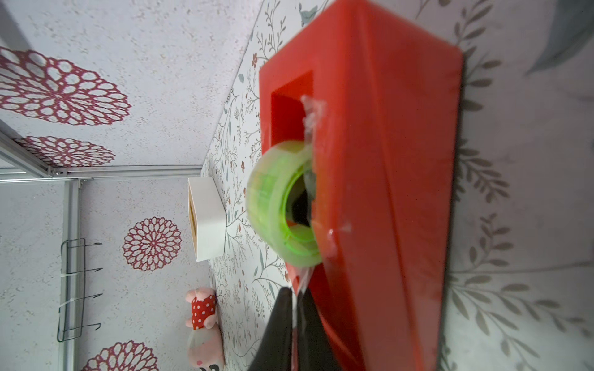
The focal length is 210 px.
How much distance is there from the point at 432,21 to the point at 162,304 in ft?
3.001

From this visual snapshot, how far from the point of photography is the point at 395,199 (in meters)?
0.067

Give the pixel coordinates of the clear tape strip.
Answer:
[302, 279]

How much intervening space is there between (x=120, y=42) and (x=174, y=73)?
84 millimetres

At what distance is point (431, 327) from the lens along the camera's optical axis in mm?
88

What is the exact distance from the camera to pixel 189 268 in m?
0.763

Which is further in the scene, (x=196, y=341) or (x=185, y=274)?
(x=185, y=274)

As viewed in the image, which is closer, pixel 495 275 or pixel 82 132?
pixel 495 275

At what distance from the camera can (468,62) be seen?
0.276 ft

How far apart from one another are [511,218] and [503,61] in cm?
5.3

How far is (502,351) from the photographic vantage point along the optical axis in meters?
0.080

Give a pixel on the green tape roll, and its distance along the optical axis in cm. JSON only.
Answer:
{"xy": [282, 206], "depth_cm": 6.7}

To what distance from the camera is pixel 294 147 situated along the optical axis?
0.074m

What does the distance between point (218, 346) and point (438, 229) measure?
678 mm

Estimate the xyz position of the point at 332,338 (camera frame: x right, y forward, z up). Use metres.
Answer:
(0.015, 0.081, -0.057)

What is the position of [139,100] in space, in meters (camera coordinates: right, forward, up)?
(-0.326, 0.436, 0.160)

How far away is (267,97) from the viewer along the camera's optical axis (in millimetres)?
91

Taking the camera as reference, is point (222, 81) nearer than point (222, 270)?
Yes

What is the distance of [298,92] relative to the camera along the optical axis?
8.1 cm
